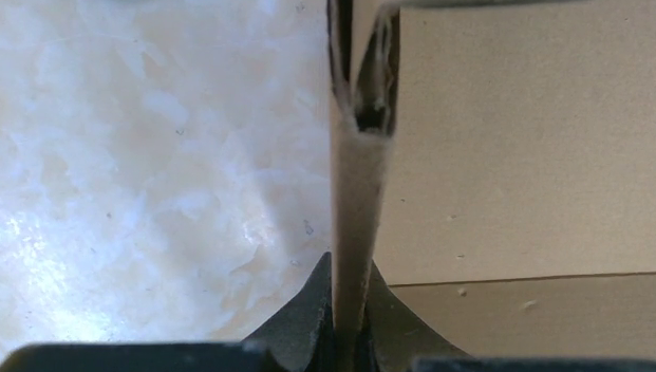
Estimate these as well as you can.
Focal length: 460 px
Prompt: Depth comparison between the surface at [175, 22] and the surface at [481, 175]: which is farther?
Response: the surface at [175, 22]

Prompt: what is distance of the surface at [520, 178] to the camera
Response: 17.9 centimeters

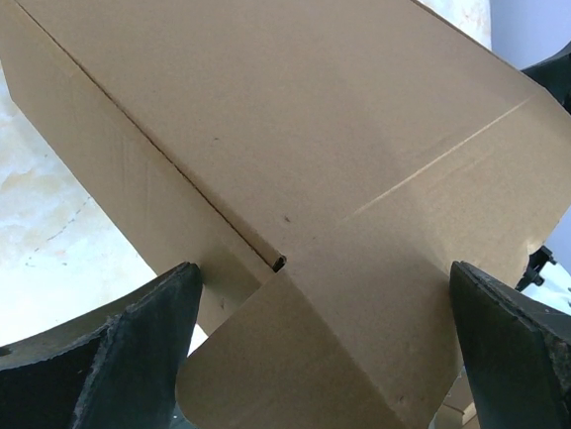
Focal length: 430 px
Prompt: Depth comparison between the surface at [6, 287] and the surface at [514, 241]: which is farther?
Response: the surface at [6, 287]

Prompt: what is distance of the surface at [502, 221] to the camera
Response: 17.3 centimeters

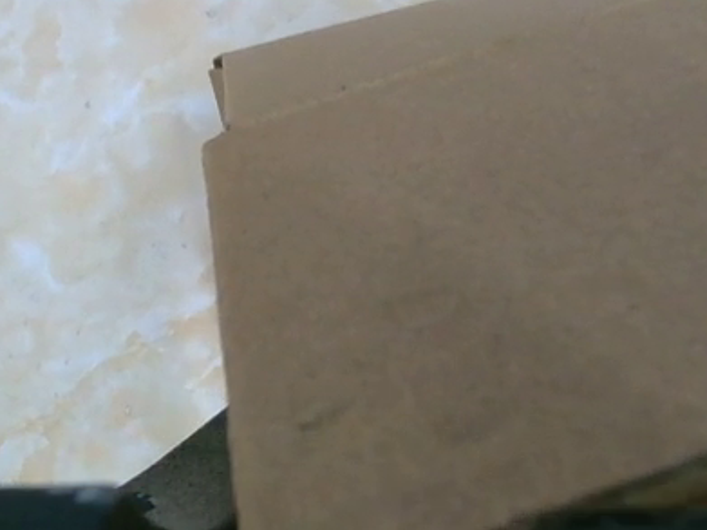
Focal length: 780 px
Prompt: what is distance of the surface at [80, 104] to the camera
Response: 31.4 centimeters

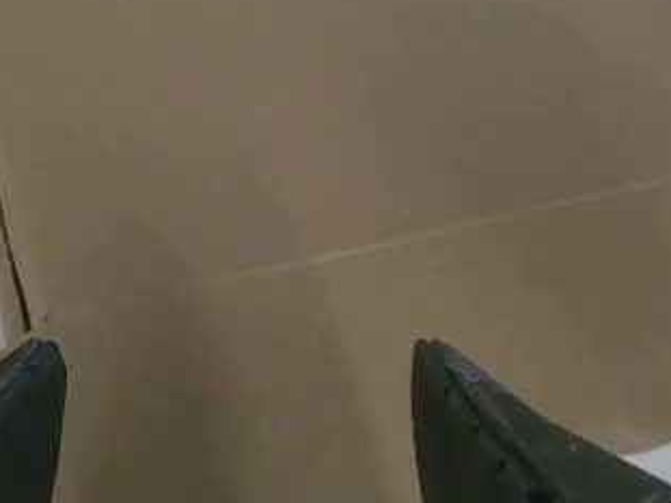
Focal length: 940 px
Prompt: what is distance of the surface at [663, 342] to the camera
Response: 21.9 centimeters

